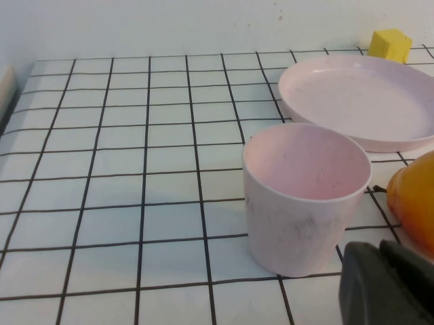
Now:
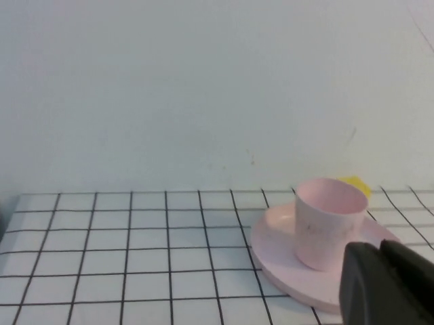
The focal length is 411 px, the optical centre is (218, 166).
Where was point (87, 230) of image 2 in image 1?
[104, 93]
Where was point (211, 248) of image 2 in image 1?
[235, 102]
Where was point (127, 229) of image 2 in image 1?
[146, 92]
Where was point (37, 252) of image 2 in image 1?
[56, 112]
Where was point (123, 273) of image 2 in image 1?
[146, 129]
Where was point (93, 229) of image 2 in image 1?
[111, 91]
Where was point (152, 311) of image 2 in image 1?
[178, 159]
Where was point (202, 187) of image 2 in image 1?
[225, 48]
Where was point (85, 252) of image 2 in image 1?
[105, 112]
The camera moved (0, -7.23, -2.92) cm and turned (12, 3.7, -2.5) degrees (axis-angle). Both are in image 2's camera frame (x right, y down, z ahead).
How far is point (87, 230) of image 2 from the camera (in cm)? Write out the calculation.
In image 1: (104, 93)
Lens distortion: small
Corrected for the turn = (104, 93) rotated by (-12, -3.7, 2.5) degrees = (78, 174)
Shift in y = 174 - 230 = -56 px
Pixels from centre = 174 - 166 = 8 px
Depth = (focal length * move down - pixels from centre * move ahead) / shift = (411 * (-7.23) - 8 * (-2.92)) / (-56) = (-2971.53 - (-23.36)) / (-56) = -2948.17 / (-56) = 52.6 cm
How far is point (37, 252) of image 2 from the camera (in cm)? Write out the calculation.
In image 1: (56, 112)
Lens distortion: small
Corrected for the turn = (56, 112) rotated by (-12, -3.7, 2.5) degrees = (26, 190)
Shift in y = 190 - 252 = -62 px
Pixels from centre = 190 - 166 = 24 px
Depth = (focal length * move down - pixels from centre * move ahead) / shift = (411 * (-7.23) - 24 * (-2.92)) / (-62) = (-2971.53 - (-70.08)) / (-62) = -2901.45 / (-62) = 46.8 cm
